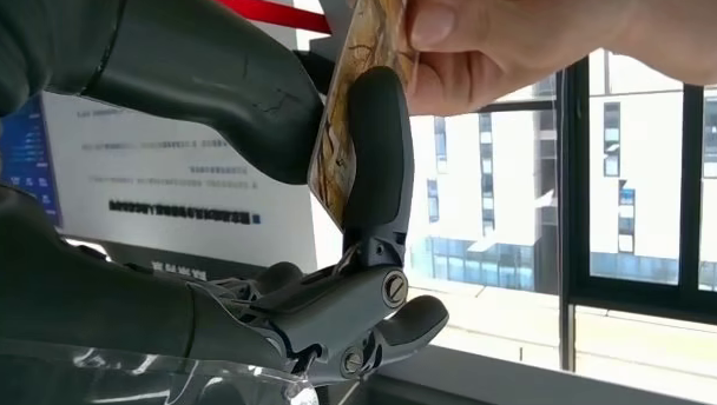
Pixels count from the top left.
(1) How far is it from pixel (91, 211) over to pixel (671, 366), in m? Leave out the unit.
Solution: 4.55
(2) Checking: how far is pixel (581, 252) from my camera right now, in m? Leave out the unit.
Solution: 3.47
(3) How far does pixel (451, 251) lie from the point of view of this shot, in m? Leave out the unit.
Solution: 4.03
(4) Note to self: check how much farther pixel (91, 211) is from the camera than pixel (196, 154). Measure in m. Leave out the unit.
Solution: 0.69
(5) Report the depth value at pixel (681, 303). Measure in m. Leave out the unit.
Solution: 3.21
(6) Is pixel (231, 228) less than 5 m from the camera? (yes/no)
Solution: yes
